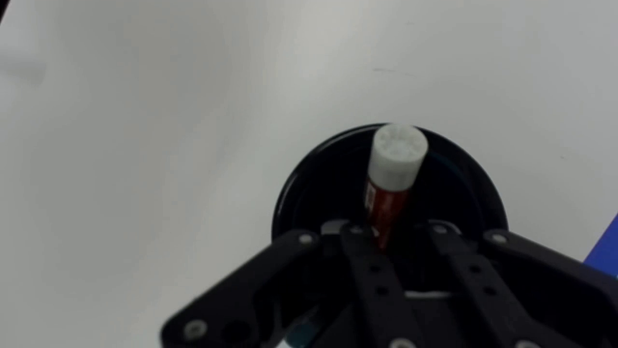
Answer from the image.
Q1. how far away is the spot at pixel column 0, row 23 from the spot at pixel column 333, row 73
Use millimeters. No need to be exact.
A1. It's about 241 mm.

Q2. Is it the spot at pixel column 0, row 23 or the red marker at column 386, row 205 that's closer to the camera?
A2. The red marker at column 386, row 205 is closer to the camera.

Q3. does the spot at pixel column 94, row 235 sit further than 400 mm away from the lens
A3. no

